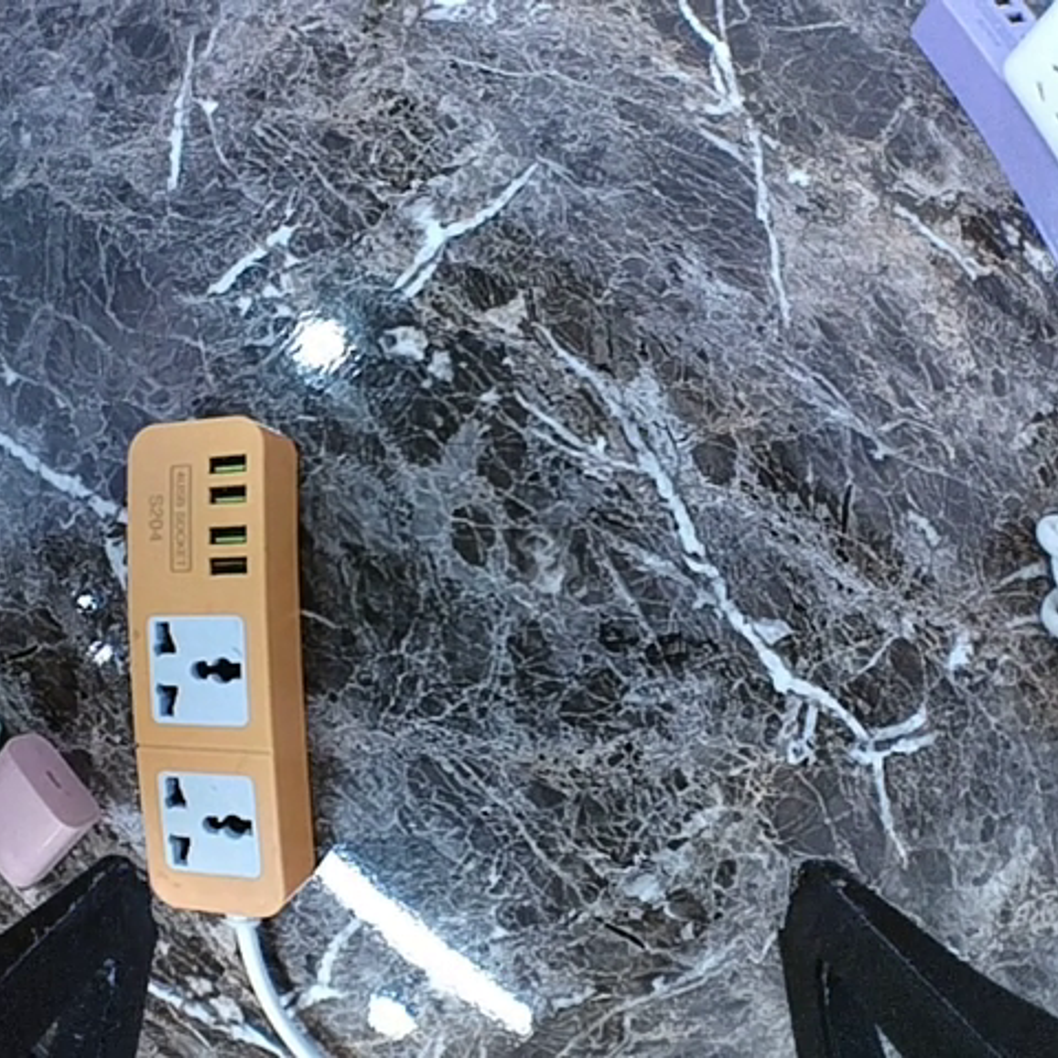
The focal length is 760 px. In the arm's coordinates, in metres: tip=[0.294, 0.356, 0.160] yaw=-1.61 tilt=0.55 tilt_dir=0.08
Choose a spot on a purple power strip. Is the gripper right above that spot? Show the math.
Purple power strip: pixel (966, 38)
Going straight down, the gripper lands at: (507, 735)
Error right in the image ≈ 0.195 m
Error up in the image ≈ 0.262 m
Image right, in the arm's axes = (cos(yaw), sin(yaw)) = (cos(-1.61), sin(-1.61)) = (-0.039, -0.999)
Image up, in the arm's axes = (-sin(yaw), cos(yaw)) = (0.999, -0.039)
Move = error right * image right + error up * image up = 0.195 * (-0.039, -0.999) + 0.262 * (0.999, -0.039) = (0.254, -0.205) m
New position = tip + move = (0.294, 0.356) + (0.254, -0.205) = (0.548, 0.151) m
Length of the move = sqrt(0.254^2 + (-0.205)^2) = 0.326 m
Lined up (within 0.02 m)? 0.326 >= 0.02, so no
